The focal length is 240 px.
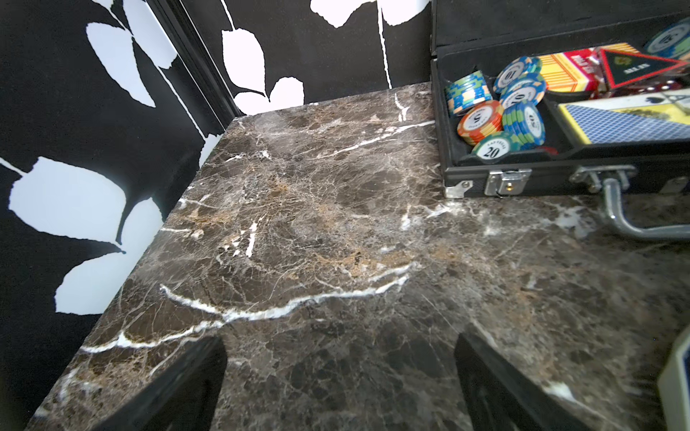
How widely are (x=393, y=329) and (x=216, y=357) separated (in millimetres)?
108

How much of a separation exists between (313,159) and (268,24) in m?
0.21

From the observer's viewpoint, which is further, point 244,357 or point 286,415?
point 244,357

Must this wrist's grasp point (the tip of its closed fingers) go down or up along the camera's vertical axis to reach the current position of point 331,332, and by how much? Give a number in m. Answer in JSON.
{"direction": "down", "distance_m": 0.029}

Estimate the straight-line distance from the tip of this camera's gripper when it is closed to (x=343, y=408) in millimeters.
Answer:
71

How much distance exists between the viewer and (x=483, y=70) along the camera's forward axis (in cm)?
28.7

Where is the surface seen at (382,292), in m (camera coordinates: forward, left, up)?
(0.175, -0.032, -0.057)

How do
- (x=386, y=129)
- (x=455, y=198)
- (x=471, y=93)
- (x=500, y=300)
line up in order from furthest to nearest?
(x=386, y=129) > (x=471, y=93) > (x=455, y=198) > (x=500, y=300)

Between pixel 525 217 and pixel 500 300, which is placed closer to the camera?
pixel 500 300

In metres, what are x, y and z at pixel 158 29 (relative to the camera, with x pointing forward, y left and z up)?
(0.339, 0.253, 0.236)

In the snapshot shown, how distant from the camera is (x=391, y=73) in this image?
0.37 metres

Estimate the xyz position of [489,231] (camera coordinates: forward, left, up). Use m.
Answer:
(0.184, -0.115, -0.016)

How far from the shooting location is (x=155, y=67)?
1.090 feet

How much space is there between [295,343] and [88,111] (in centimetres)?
31.7

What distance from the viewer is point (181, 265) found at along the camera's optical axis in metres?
0.24

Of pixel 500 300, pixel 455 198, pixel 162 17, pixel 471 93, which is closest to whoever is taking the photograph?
pixel 500 300

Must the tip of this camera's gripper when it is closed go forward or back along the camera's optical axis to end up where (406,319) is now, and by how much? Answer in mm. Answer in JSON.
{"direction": "forward", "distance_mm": 65}

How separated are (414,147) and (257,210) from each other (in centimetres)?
18.2

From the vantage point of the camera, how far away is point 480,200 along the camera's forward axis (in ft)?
0.67

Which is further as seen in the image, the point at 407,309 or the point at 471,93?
the point at 471,93

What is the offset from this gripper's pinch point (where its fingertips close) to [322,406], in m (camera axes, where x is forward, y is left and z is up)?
(0.046, 0.009, -0.058)

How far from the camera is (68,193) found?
240mm

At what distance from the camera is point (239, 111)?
44.7 centimetres

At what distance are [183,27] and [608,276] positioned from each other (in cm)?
52.7

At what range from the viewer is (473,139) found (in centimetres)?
22.3

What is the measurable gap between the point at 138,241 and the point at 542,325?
0.40 meters

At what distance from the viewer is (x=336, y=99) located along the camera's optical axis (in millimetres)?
376
